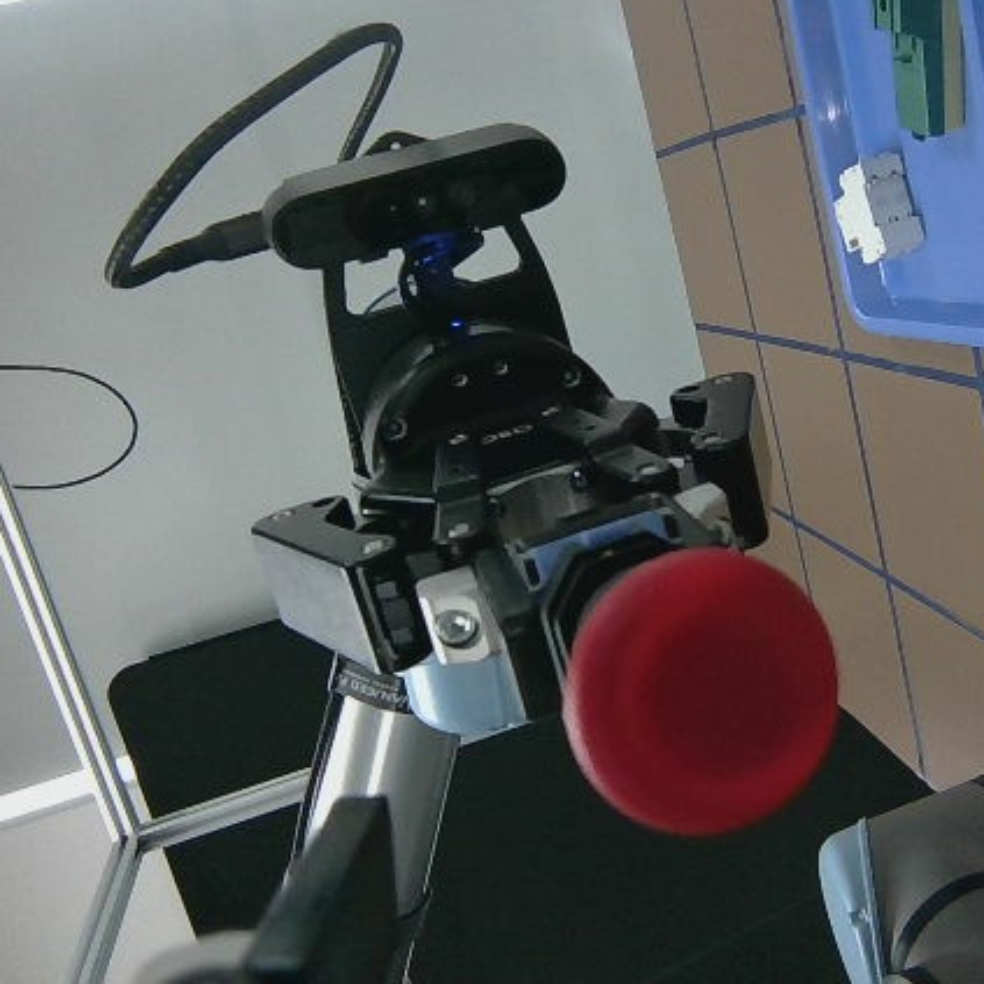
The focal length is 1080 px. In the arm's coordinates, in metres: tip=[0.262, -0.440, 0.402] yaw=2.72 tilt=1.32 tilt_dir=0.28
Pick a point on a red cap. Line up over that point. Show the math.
Red cap: at (706, 694)
Spot straight below the gripper: right of the picture
Gap right in the picture ≈ -0.004 m
Gap up in the picture ≈ 0.028 m
Picture right, in the arm's axes = (cos(yaw), sin(yaw)) = (cos(2.72), sin(2.72)) = (-0.912, 0.409)
Picture up, in the arm's axes = (-sin(yaw), cos(yaw)) = (-0.409, -0.912)
Move = gap right · picture right + gap up · picture up = -0.004 · (-0.912, 0.409) + 0.028 · (-0.409, -0.912) = (-0.008, -0.027) m
New position = tip + move = (0.262, -0.440) + (-0.008, -0.027) = (0.254, -0.467) m
Distance to move = √((-0.008)² + (-0.027)²) = 0.028 m
Lined up to begin with (within 0.02 m)? 0.028 ≥ 0.02, so no
